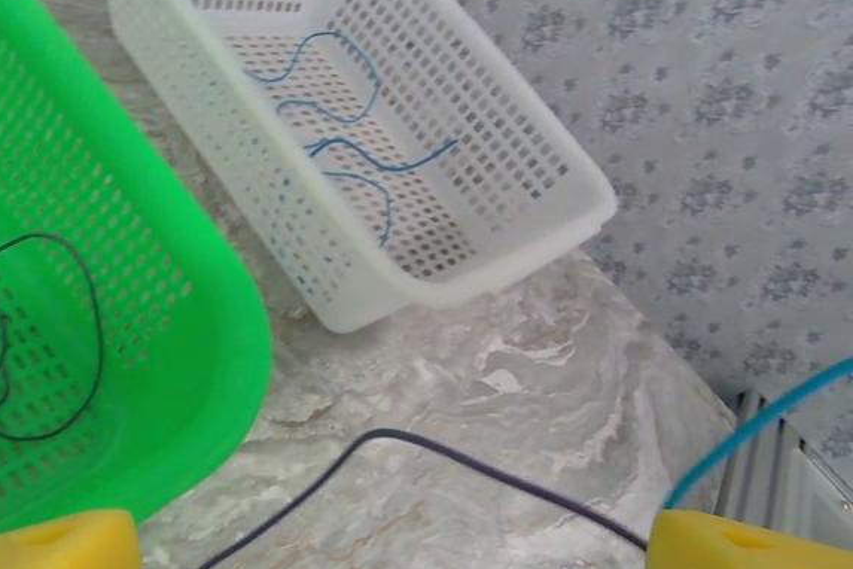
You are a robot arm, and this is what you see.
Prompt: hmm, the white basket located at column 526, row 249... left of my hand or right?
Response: Right

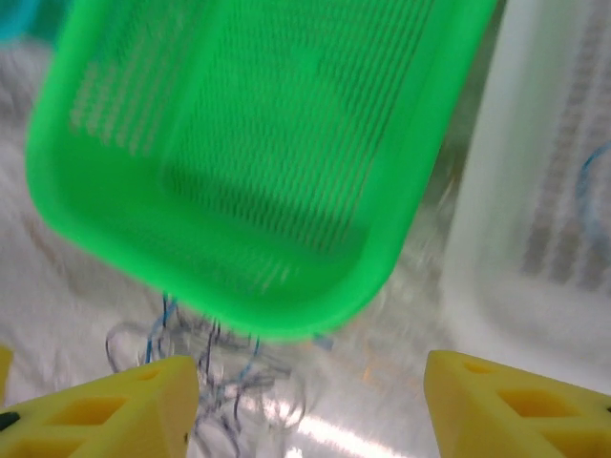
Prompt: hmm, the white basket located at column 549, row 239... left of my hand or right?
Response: Right

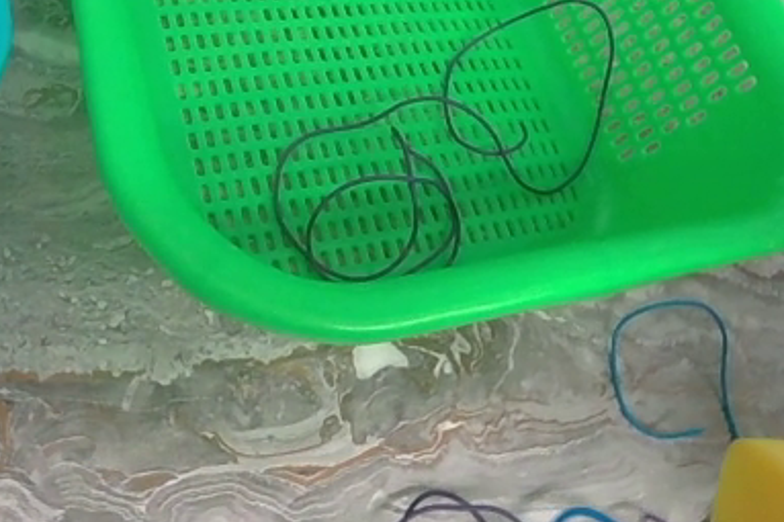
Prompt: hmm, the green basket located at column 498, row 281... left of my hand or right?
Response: Right

